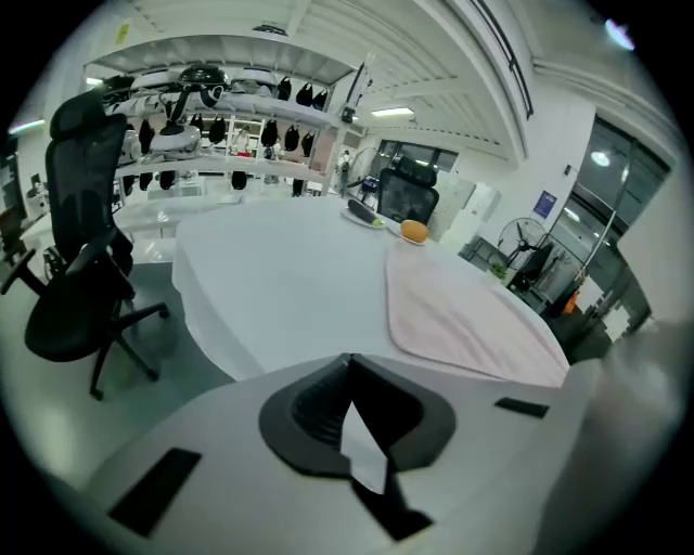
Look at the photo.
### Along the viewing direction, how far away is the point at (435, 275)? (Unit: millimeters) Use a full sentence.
The distance between the lens and the point at (435, 275) is 356 mm.

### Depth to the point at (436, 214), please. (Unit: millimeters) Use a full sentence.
The distance from the camera to the point at (436, 214) is 3104 mm.

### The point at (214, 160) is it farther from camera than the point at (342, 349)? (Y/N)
Y

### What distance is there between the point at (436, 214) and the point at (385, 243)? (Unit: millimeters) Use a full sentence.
The segment joining the point at (436, 214) and the point at (385, 243) has a length of 3465 mm.

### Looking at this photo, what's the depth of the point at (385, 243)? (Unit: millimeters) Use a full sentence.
The estimated depth of the point at (385, 243) from the camera is 408 mm.

